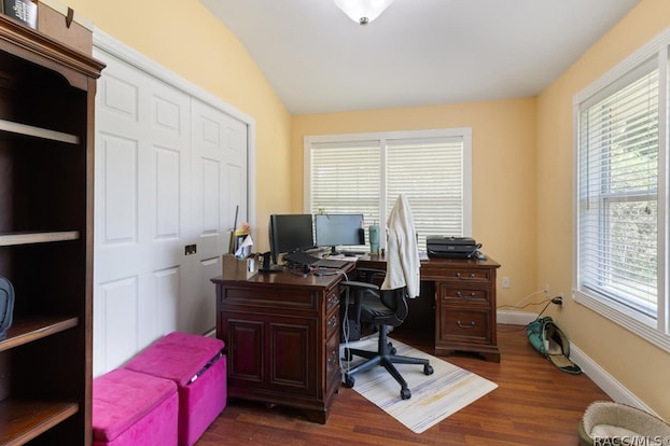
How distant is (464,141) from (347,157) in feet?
4.21

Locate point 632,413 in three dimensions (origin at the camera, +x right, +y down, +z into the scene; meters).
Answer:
(1.58, 1.01, 1.71)

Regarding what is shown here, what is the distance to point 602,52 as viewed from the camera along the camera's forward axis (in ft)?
7.32

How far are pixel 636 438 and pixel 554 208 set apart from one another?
6.12 feet

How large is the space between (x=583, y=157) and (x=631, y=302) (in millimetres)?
1130

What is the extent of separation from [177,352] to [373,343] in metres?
1.72

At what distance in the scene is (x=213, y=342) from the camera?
190 cm

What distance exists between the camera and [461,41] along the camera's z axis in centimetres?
256

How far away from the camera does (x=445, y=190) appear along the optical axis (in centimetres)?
350

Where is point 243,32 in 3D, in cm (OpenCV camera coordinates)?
(-75, -157, 262)

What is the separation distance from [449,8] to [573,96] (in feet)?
4.20

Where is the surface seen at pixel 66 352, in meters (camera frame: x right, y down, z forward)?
(-0.92, 0.45, 1.10)

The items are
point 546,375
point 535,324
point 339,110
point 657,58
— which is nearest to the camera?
point 657,58

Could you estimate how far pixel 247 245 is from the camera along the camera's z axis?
6.94 feet

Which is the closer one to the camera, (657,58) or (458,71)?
(657,58)

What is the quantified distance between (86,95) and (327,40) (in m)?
2.05

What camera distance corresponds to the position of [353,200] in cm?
372

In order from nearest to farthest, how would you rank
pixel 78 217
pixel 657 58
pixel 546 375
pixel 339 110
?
pixel 78 217, pixel 657 58, pixel 546 375, pixel 339 110

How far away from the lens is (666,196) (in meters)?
1.67

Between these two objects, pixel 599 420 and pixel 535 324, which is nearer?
pixel 599 420

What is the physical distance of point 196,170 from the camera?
91.0 inches

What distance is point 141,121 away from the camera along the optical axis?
1.87 m

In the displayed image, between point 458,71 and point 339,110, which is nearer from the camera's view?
point 458,71
